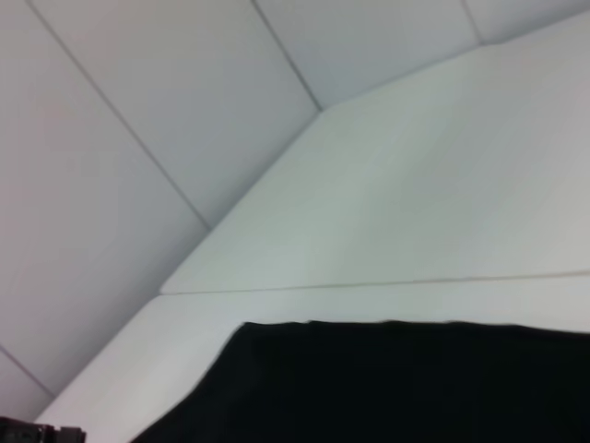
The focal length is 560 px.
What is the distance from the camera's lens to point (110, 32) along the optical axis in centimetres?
96.5

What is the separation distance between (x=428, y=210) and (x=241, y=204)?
493 millimetres

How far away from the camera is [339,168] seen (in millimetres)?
903

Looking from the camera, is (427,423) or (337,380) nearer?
(427,423)

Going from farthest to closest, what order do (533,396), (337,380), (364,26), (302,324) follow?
1. (364,26)
2. (302,324)
3. (337,380)
4. (533,396)

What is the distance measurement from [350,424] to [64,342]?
2.117 ft

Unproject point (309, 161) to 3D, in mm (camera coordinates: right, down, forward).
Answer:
(16, -111, 1017)

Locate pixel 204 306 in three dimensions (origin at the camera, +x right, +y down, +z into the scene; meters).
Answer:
(-0.134, 0.117, 0.780)

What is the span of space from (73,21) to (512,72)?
0.698m

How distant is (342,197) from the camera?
80.0 cm

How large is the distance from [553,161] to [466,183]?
95 mm

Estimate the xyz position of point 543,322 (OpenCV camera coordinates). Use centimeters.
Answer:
(17.6, 7.2, 40.8)

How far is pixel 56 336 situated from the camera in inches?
35.99

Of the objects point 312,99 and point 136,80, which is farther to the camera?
point 312,99

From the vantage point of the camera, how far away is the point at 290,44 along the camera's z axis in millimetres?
1160

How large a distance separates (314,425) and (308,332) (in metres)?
0.124

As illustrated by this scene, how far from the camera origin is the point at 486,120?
73.1cm

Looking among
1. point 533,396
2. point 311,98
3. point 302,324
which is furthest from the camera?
point 311,98

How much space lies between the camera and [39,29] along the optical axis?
89.7 cm

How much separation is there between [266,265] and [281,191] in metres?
0.238

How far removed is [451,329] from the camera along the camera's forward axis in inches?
17.90

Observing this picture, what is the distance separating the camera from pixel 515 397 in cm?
37.0

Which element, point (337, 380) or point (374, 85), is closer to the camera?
point (337, 380)
